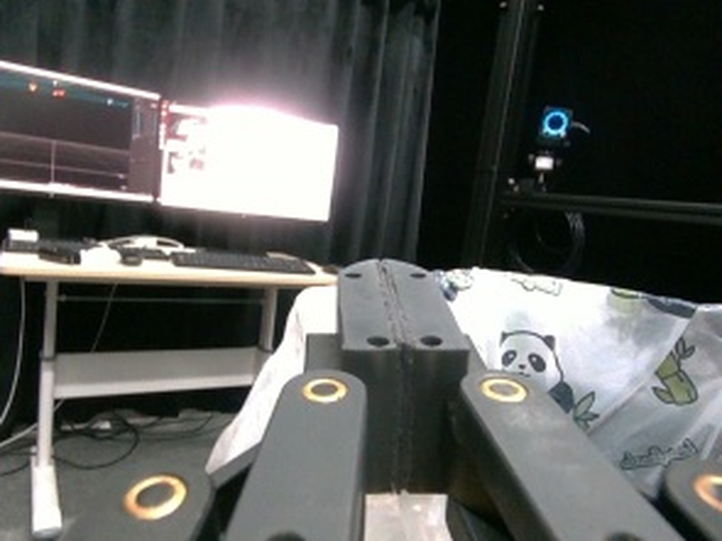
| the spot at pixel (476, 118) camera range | 1480 mm |
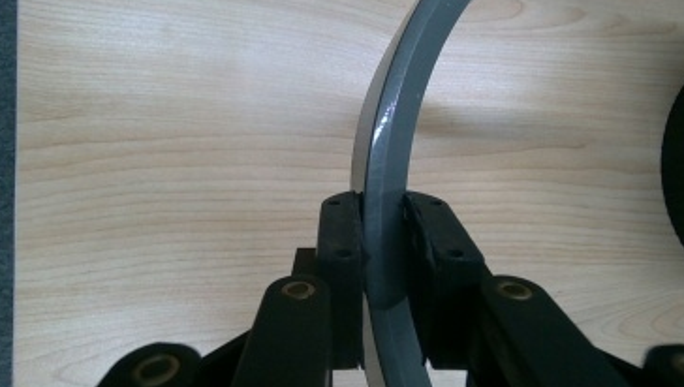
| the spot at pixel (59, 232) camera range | 206 mm |
